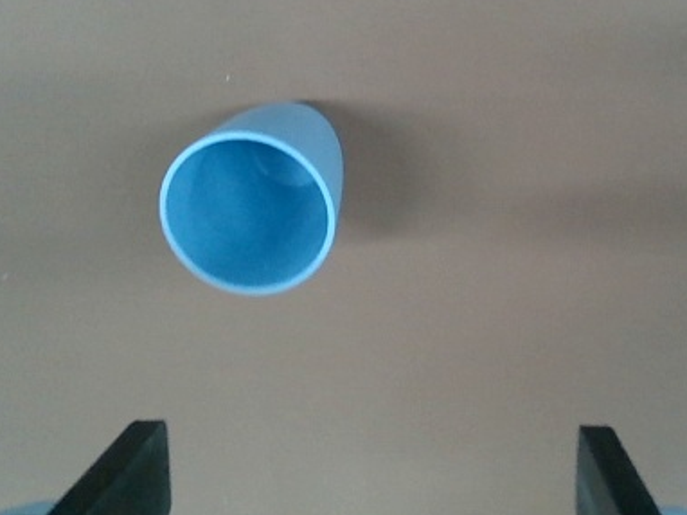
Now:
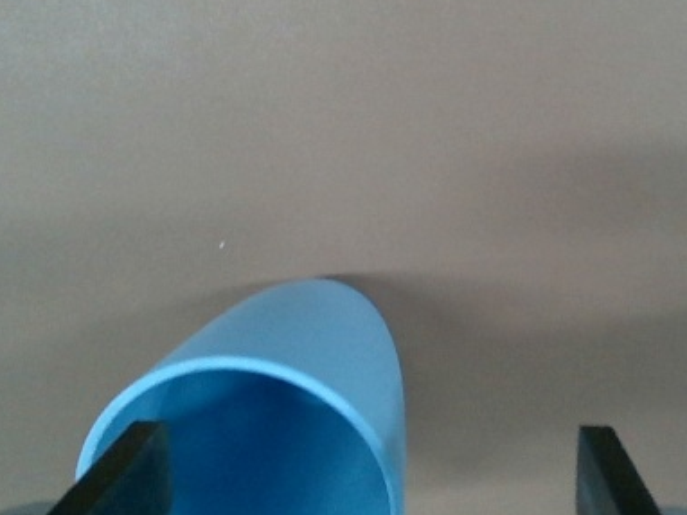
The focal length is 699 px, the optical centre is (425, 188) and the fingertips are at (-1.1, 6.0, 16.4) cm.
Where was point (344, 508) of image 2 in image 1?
[311, 229]
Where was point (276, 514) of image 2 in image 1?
[270, 233]
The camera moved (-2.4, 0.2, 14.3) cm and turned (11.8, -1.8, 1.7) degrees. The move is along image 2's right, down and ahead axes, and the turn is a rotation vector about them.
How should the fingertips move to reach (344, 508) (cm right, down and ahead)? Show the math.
Match in image 1: (311, 229)
Lens distortion: small
Without the rotation = (311, 229) rotated by (-11.8, 1.8, -1.7) degrees = (333, 380)
Disparity in y = 380 - 508 = -128 px
Pixels from centre = 380 - 188 = 192 px
Depth = (focal length * move down - pixels from centre * move ahead) / disparity = (699 * 0.2 - 192 * 14.3) / (-128) = (139.8 - 2745.6) / (-128) = -2605.8 / (-128) = 20.4 cm
Right of the camera = (x - centre x) * depth / focal length = (344 - 425) * 20.4 / 699 = -2.4 cm
Down from the camera = (y - centre y) * depth / focal length = (508 - 188) * 20.4 / 699 = 9.3 cm
Offset = (right, down, depth) - fingertips = (-2.4, 9.3, 20.4) - (-1.1, 6.0, 16.4) = (-1.3, 3.3, 4.0) cm
Would the fingertips close on that exact spot? no
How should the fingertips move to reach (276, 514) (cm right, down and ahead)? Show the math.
Match in image 1: (270, 233)
Lens distortion: small
Without the rotation = (270, 233) rotated by (-11.8, 1.8, -1.7) degrees = (291, 385)
Disparity in y = 385 - 514 = -129 px
Pixels from centre = 385 - 188 = 197 px
Depth = (focal length * move down - pixels from centre * move ahead) / disparity = (699 * 0.2 - 197 * 14.3) / (-129) = (139.8 - 2817.1) / (-129) = -2677.3 / (-129) = 20.8 cm
Right of the camera = (x - centre x) * depth / focal length = (276 - 425) * 20.8 / 699 = -4.4 cm
Down from the camera = (y - centre y) * depth / focal length = (514 - 188) * 20.8 / 699 = 9.7 cm
Offset = (right, down, depth) - fingertips = (-4.4, 9.7, 20.8) - (-1.1, 6.0, 16.4) = (-3.3, 3.7, 4.4) cm
Would the fingertips close on that exact spot? no
